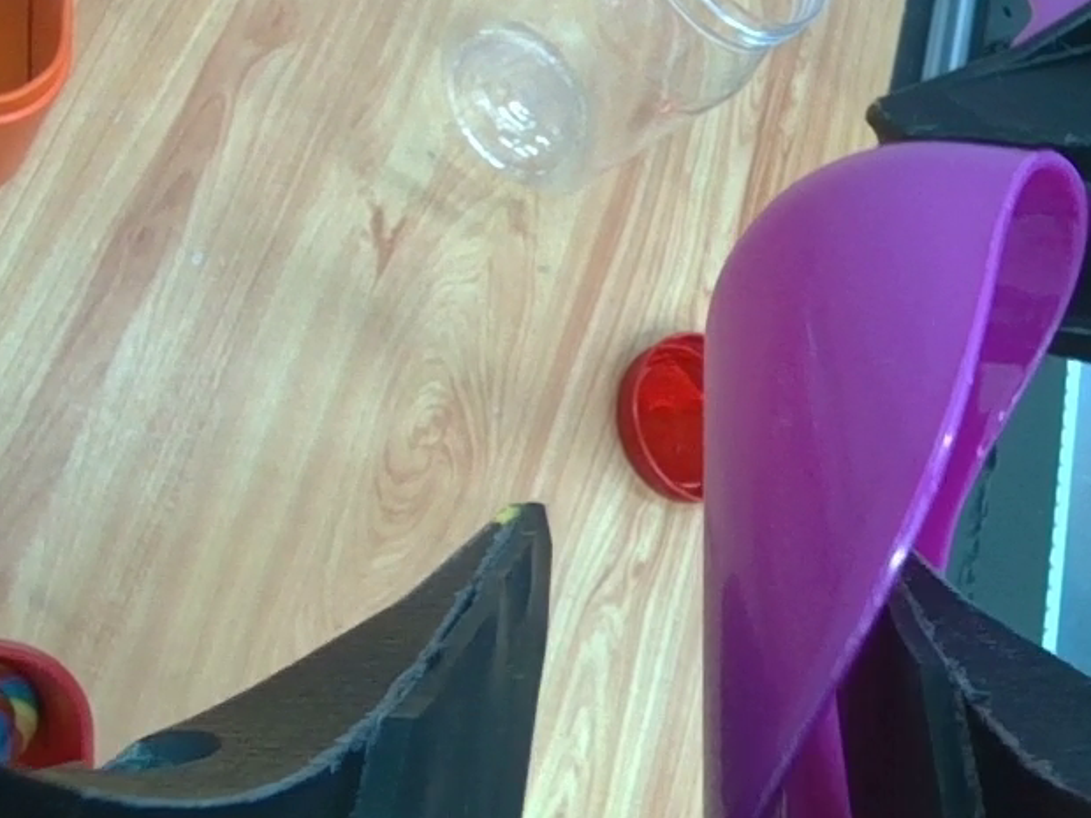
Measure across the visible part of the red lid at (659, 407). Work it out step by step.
True span: about 5.6 cm
Edge pixels: (659, 342), (659, 493)
Span in the image = 493 - 342 = 151 px
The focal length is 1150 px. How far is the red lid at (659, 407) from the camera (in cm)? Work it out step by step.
Depth = focal length * true span / span in the image = 1150 * 5.6 / 151 = 42.6 cm
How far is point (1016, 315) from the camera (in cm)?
16.0
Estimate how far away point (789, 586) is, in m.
0.121
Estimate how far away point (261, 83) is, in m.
0.356
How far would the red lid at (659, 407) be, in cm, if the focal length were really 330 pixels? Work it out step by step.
Depth = focal length * true span / span in the image = 330 * 5.6 / 151 = 12.2 cm
